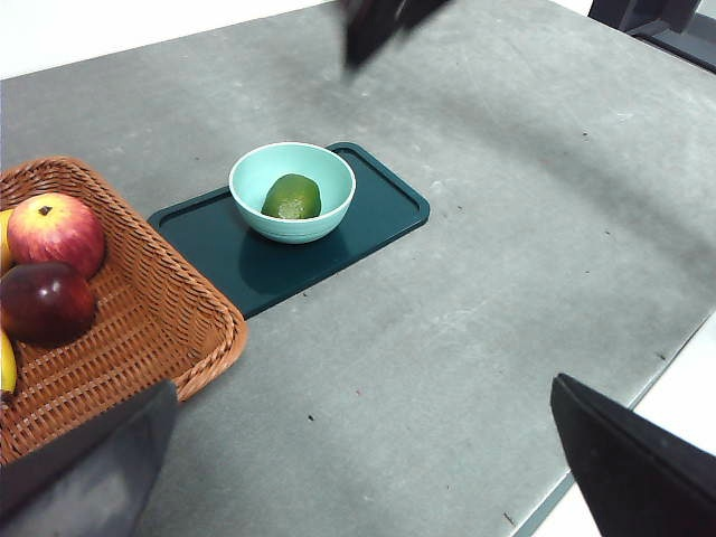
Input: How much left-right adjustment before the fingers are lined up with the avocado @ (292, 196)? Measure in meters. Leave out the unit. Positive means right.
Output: -0.074
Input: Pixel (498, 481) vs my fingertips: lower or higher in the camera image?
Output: lower
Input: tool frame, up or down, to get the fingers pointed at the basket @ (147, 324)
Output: down
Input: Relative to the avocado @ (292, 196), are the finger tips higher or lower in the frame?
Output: lower
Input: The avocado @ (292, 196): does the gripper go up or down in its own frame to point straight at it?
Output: down
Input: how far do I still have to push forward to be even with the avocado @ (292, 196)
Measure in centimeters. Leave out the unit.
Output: 39.2
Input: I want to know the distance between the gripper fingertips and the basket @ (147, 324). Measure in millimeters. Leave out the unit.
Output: 358
